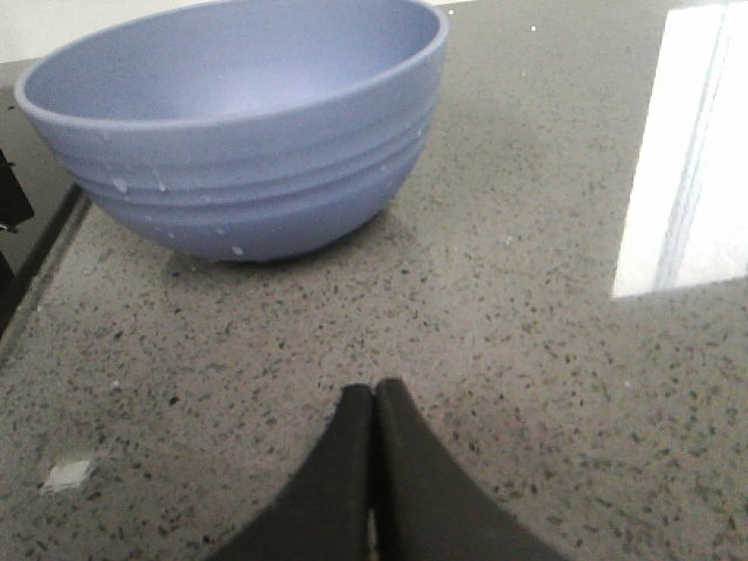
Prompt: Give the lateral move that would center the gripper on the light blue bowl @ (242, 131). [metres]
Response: It comes to 0.036 metres to the left.

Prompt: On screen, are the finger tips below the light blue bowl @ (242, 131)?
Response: Yes.

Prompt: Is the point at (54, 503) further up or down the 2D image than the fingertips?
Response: The point at (54, 503) is further down in the 2D image.

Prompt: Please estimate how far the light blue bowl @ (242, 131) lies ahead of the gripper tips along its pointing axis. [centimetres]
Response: Close to 5.5 centimetres.

